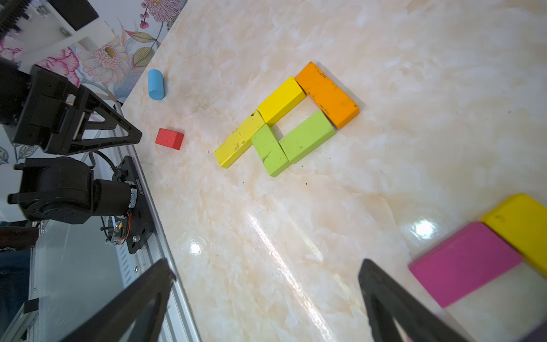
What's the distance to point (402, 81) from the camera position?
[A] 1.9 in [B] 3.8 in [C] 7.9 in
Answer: [C]
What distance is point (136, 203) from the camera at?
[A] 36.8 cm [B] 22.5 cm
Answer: [A]
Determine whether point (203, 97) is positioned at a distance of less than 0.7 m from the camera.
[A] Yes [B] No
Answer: [A]
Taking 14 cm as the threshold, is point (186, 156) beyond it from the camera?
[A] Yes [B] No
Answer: [A]
